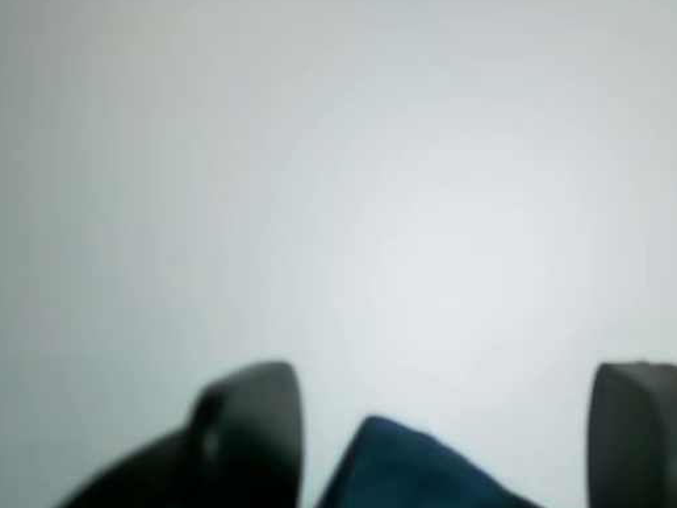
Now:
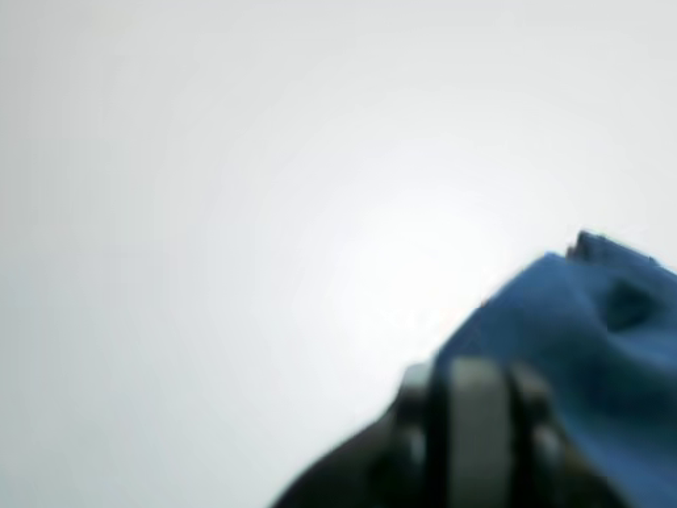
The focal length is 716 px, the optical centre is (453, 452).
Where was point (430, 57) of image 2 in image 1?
[382, 40]
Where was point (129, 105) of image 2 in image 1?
[12, 149]
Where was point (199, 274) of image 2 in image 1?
[107, 350]
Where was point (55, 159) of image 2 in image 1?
out of view
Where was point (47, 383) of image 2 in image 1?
out of view
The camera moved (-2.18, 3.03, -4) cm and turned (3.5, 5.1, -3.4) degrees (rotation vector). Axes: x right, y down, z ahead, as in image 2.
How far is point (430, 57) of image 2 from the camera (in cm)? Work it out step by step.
Same point in image 1: (382, 40)
Lens distortion: small
Without the rotation = (382, 40) rotated by (-3.5, -5.1, 3.4) degrees = (343, 87)
Parallax in x = 343 − 430 = -87 px
Pixels from centre = 343 − 453 = -110 px
Depth = (focal length × move right − pixels from centre × move ahead) / parallax = (716 × (-2.18) − (-110) × (-4)) / (-87) = (-1560.88 − 440) / (-87) = -2000.88 / (-87) = 23.0 cm
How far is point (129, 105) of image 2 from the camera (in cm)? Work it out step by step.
Same point in image 1: (12, 149)
Lens distortion: small
Without the rotation = (12, 149) rotated by (-3.5, -5.1, 3.4) degrees = (-50, 155)
Parallax in x = -50 − 129 = -179 px
Pixels from centre = -50 − 453 = -503 px
Depth = (focal length × move right − pixels from centre × move ahead) / parallax = (716 × (-2.18) − (-503) × (-4)) / (-179) = (-1560.88 − 2012) / (-179) = -3572.88 / (-179) = 20.0 cm
